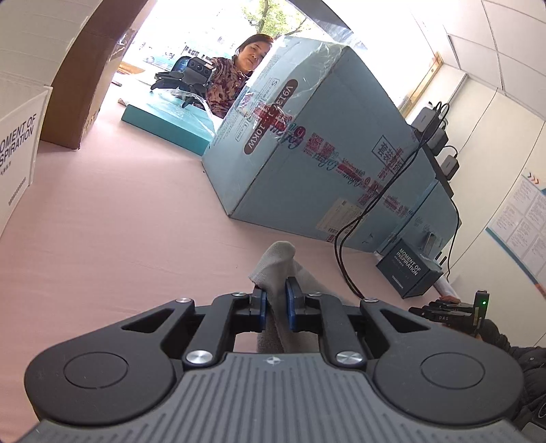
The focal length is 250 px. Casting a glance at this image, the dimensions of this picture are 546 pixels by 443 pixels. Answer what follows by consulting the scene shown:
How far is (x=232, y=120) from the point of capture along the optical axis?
384 mm

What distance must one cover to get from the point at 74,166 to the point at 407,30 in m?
3.40

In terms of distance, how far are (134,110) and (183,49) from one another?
3337 millimetres

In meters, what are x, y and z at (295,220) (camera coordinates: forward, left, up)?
(0.420, -0.036, 0.003)

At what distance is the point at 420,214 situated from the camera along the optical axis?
26.07 inches

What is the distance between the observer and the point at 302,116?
29.4 cm

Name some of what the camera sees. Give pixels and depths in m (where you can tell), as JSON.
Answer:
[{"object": "white box", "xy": [19, 143]}, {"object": "table", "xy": [119, 222], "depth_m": 0.213}, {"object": "grey cloth", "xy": [275, 262], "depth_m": 0.141}, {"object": "teal flat box", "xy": [167, 123], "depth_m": 0.426}, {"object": "large blue carton", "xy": [324, 164], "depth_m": 0.364}]

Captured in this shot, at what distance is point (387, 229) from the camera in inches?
24.37

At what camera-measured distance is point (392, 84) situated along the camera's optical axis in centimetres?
262.3

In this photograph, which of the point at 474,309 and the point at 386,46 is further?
the point at 386,46

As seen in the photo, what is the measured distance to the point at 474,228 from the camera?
184.1 centimetres

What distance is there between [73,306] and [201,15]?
382.3cm

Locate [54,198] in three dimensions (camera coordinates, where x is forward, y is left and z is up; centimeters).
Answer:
(17.2, 20.4, 2.2)

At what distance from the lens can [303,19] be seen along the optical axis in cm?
289.0

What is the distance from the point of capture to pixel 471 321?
37.6 cm

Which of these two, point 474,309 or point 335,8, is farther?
point 335,8

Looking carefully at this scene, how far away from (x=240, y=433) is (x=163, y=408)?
0.02 meters

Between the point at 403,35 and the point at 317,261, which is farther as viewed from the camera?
the point at 403,35
